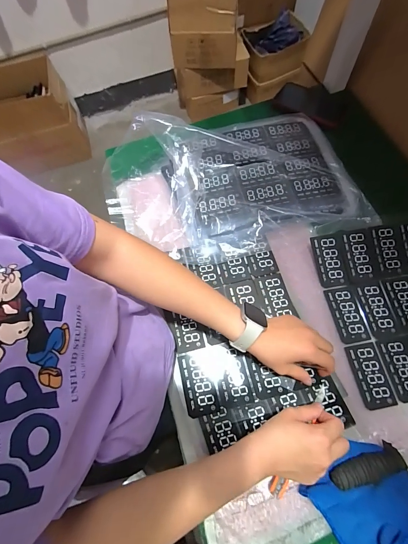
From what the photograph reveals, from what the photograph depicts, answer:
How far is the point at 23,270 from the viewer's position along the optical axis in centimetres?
19.2

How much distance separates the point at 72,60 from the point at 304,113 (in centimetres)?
150.9

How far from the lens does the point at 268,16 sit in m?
1.664

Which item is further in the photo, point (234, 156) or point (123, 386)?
point (234, 156)

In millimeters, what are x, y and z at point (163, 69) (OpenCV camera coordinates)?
(-239, -1192, 1628)

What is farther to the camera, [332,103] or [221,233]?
[332,103]

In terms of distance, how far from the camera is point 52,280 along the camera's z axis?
0.697 feet

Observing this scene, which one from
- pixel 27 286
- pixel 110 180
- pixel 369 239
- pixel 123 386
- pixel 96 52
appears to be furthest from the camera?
pixel 96 52

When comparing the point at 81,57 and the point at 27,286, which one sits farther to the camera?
the point at 81,57

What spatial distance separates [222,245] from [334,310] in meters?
0.218

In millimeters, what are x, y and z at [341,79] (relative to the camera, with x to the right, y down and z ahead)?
(314, -439, 631)

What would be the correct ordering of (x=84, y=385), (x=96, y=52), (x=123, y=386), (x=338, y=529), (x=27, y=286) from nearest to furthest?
(x=27, y=286) < (x=84, y=385) < (x=123, y=386) < (x=338, y=529) < (x=96, y=52)

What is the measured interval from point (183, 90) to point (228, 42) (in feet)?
1.315

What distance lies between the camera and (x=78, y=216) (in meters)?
0.286

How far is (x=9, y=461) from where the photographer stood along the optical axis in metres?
0.166

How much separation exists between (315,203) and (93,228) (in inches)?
15.93

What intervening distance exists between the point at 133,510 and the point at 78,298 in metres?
0.236

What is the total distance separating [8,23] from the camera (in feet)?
4.142

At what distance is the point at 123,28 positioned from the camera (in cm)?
142.2

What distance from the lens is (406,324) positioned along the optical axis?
17.65 inches

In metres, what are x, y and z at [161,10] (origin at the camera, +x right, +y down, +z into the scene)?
(-0.205, -1.271, 1.345)

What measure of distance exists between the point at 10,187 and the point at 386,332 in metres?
0.527

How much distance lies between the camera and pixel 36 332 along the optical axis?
194 mm
